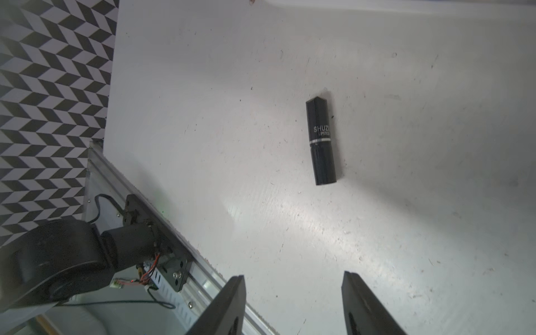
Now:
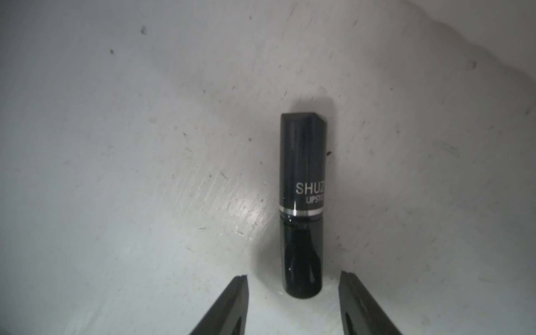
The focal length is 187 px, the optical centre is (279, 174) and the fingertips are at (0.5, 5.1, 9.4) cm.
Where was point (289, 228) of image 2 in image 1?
[314, 149]
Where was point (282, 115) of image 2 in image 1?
[306, 103]
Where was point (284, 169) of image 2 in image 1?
[309, 125]
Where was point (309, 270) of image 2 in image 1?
[325, 168]
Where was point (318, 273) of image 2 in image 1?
[331, 171]
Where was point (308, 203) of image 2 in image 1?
[320, 135]
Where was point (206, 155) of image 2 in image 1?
[277, 133]
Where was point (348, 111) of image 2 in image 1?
[338, 94]
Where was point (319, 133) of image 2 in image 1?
[321, 103]
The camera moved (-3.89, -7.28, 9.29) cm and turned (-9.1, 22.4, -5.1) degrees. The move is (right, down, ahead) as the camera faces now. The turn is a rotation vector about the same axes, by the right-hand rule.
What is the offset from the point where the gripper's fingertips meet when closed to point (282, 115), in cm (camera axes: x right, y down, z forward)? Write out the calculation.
Match in image 1: (306, 103)
Lens distortion: small, but non-square pixels can throw off triangulation
Estimated depth: about 8.3 cm
Right of the camera: about 0.1 cm
Down from the camera: about -2.4 cm
From the fingertips = (right, down, depth) - fingertips = (0.1, -2.4, 8.3) - (0.5, 5.1, 9.4) = (-0.4, -7.5, -1.1) cm
Between the fingers? no
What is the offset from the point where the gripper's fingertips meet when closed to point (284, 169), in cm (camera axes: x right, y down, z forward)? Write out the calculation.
Match in image 1: (309, 125)
Lens distortion: small, but non-square pixels can throw off triangulation
Estimated depth: about 8.3 cm
Right of the camera = (x - centre x) * depth / focal length = (284 - 279) * 8.3 / 187 = 0.2 cm
Down from the camera = (y - centre y) * depth / focal length = (169 - 174) * 8.3 / 187 = -0.2 cm
From the fingertips = (right, down, depth) - fingertips = (0.2, -0.2, 8.3) - (0.5, 5.1, 9.4) = (-0.3, -5.3, -1.1) cm
Between the fingers? no
